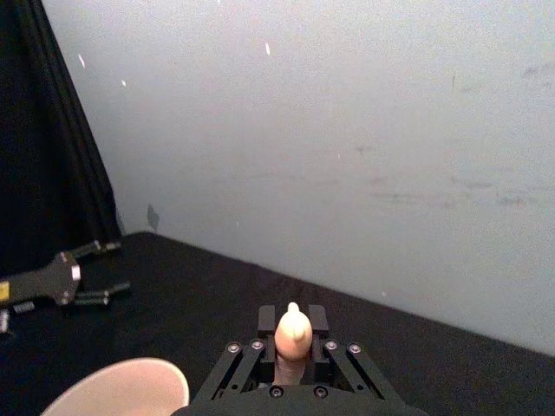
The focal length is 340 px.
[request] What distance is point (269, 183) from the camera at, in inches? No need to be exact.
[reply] about 22 in
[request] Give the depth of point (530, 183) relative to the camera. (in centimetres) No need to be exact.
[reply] about 32 cm
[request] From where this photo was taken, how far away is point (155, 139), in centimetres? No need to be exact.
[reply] about 73 cm
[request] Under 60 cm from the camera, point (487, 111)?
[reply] yep
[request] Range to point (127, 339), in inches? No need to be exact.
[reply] about 19 in
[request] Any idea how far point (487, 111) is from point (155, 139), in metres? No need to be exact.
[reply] about 0.62 m
